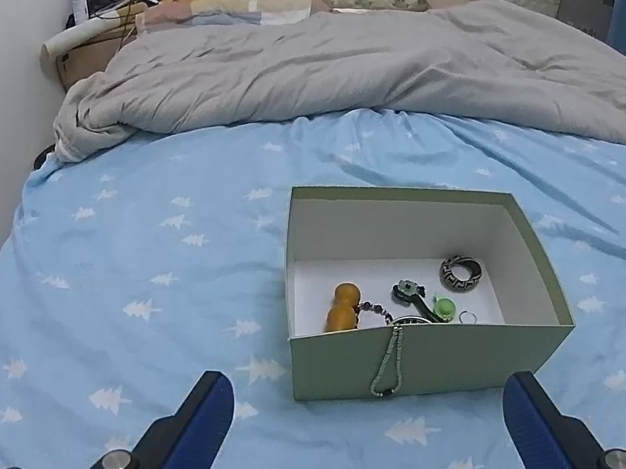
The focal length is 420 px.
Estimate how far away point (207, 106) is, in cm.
67.3
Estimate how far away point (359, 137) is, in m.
0.692
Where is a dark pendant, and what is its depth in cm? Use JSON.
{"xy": [409, 290], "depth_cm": 46.0}
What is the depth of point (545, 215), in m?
0.575
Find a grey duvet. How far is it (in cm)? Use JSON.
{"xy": [376, 74], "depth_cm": 73.7}
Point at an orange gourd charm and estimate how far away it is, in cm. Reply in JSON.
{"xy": [344, 308], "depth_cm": 41.9}
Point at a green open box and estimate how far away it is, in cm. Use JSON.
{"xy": [429, 360], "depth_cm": 34.1}
